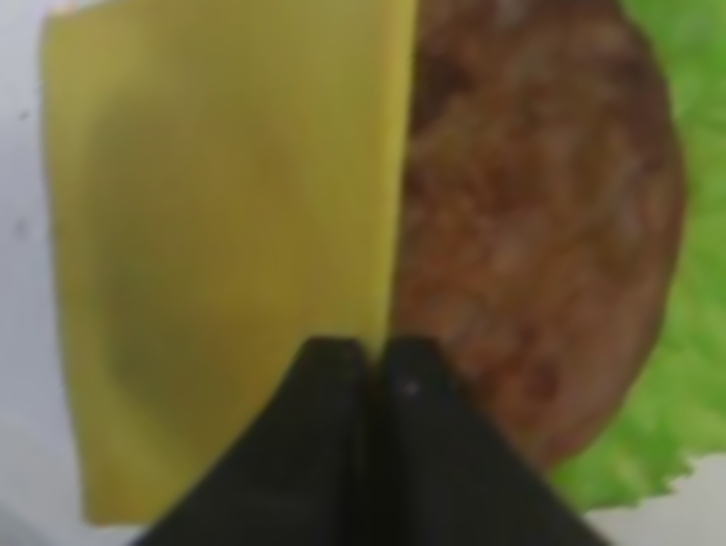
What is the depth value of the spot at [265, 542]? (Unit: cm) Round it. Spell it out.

Eight centimetres

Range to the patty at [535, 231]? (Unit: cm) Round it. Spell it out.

Sixteen centimetres

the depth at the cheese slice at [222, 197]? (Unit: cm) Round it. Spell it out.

Sixteen centimetres

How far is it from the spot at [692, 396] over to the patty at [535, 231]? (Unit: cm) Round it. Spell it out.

Four centimetres

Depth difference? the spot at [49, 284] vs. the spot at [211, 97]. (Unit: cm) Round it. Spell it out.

Six centimetres

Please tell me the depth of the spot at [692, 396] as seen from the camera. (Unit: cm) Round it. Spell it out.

Eighteen centimetres

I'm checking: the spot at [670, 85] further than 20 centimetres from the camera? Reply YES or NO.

NO

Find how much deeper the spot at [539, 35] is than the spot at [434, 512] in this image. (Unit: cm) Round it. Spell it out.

Seven centimetres

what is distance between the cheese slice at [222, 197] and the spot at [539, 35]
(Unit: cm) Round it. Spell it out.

Five centimetres

